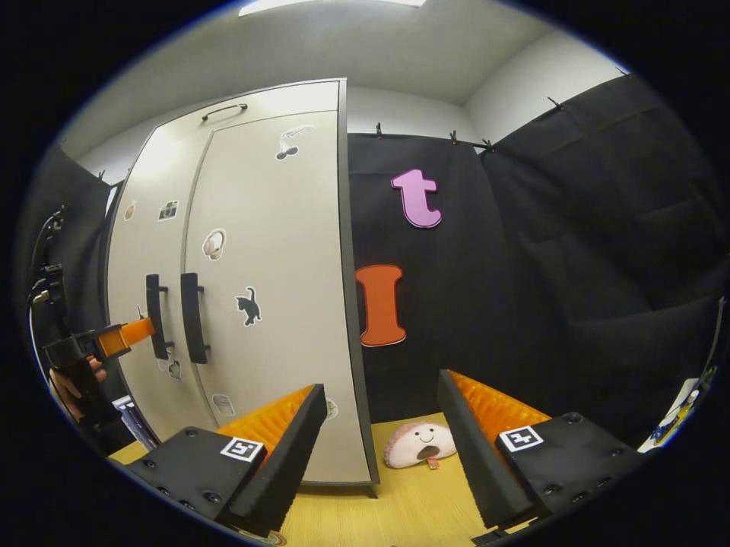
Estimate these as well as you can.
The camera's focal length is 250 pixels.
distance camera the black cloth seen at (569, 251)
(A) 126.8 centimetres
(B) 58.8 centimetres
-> B
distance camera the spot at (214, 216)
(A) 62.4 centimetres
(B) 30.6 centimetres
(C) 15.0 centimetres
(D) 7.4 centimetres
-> B
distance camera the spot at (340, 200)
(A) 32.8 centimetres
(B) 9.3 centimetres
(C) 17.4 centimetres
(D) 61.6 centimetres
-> A
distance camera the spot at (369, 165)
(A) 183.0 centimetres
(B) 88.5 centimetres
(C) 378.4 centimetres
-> B
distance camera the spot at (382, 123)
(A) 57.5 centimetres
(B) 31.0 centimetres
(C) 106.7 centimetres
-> C
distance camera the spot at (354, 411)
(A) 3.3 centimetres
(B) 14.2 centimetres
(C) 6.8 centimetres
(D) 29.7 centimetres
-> D
